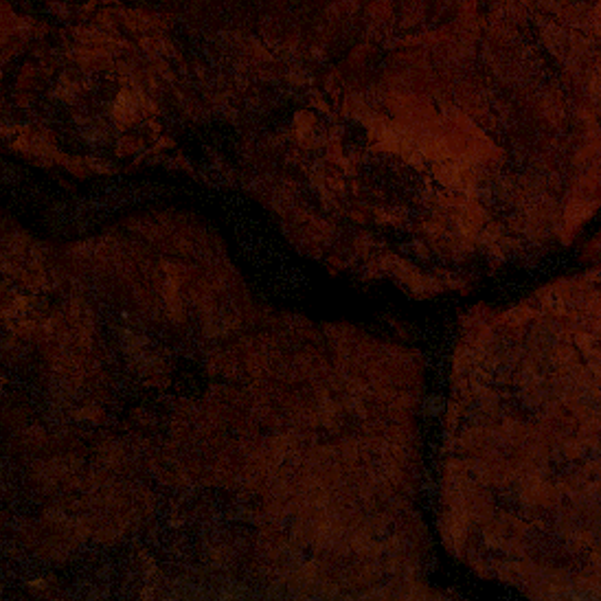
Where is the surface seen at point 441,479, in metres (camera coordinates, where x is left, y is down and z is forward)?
(-0.31, 0.40, 1.53)

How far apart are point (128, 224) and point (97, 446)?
38 centimetres

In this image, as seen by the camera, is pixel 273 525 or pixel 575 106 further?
pixel 575 106

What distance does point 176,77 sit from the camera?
49.7 inches

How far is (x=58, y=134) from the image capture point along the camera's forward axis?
3.82 ft

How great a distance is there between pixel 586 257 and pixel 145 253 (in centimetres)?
106

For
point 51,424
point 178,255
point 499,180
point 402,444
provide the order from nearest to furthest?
1. point 51,424
2. point 178,255
3. point 402,444
4. point 499,180

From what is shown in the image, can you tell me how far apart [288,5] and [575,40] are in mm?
697

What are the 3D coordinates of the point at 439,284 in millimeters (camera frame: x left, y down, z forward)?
(-297, -22, 1575)

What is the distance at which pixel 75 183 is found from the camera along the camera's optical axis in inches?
46.3

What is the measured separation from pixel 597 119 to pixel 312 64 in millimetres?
741

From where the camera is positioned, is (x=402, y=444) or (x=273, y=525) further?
(x=402, y=444)

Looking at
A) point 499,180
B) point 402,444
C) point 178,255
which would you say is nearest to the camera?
point 178,255

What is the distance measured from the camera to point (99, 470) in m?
1.18

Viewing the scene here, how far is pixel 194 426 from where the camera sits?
4.20 ft

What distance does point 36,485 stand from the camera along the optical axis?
1124 millimetres

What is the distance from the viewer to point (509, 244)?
1641 millimetres

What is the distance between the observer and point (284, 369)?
1.39 metres

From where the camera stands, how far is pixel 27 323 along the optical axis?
113 centimetres

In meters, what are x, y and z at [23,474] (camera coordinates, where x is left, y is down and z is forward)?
(0.47, 0.29, 1.11)

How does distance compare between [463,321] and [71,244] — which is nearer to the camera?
[71,244]

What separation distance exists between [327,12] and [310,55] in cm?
8

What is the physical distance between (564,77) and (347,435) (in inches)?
35.9
